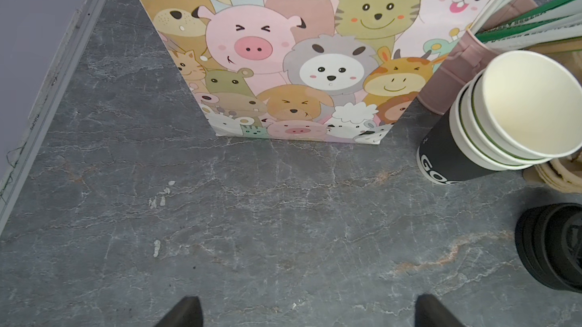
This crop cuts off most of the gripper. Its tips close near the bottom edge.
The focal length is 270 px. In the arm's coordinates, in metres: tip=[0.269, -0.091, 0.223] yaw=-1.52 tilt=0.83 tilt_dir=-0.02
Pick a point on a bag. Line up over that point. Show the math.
Bag: at (288, 48)
Spot straight below the gripper: (284, 284)
Gap right in the picture ≈ -0.005 m
Gap up in the picture ≈ 0.154 m
Picture right, in the arm's axes = (cos(yaw), sin(yaw)) = (cos(-1.52), sin(-1.52)) = (0.051, -0.999)
Picture up, in the arm's axes = (-sin(yaw), cos(yaw)) = (0.999, 0.051)
Move = gap right * picture right + gap up * picture up = -0.005 * (0.051, -0.999) + 0.154 * (0.999, 0.051) = (0.154, 0.013) m
Target = tip + move = (0.269, -0.091) + (0.154, 0.013) = (0.423, -0.078) m
Distance to move = sqrt(0.154^2 + 0.013^2) = 0.155 m
Lined up before the move (within 0.02 m)? 0.155 >= 0.02, so no
